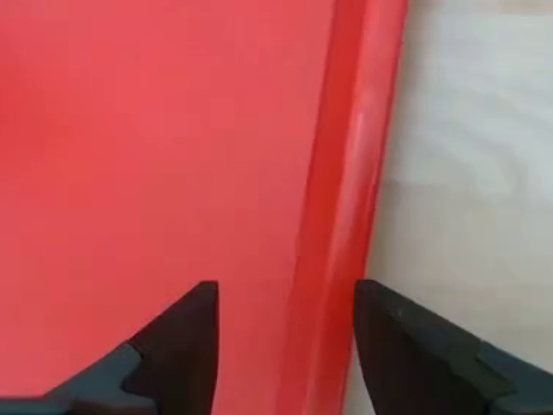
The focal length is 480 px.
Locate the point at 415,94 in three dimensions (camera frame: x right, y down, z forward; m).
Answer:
(0.037, -0.030, 0.133)

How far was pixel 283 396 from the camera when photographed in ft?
0.452

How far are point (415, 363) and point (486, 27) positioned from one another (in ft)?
0.300

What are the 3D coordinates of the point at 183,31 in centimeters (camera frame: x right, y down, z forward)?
(-2.9, -5.3, 14.6)

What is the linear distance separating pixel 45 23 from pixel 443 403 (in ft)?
0.519

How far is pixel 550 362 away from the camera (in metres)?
0.123

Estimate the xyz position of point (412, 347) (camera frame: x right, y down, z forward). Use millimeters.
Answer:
(21, 22, 78)

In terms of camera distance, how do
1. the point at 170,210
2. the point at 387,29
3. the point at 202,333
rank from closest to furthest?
the point at 202,333 → the point at 387,29 → the point at 170,210

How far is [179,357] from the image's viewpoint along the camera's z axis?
6.8 centimetres

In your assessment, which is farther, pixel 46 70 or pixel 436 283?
pixel 46 70

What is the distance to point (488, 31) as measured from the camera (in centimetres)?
12.7

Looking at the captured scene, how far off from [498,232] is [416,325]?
0.187 ft

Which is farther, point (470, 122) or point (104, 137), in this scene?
point (104, 137)

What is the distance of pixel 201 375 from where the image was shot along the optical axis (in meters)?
0.081

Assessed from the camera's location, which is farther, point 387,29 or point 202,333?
point 387,29

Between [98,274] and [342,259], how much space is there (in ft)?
0.264

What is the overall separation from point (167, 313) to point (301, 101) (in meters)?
0.077

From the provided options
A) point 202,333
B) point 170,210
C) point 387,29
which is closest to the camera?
point 202,333

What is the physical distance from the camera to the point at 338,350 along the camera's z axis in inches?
4.97

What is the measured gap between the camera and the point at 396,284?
0.135 metres

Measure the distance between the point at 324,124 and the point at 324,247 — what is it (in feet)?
0.111

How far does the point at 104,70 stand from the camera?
151 mm

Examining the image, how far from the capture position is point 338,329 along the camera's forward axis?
0.126 metres
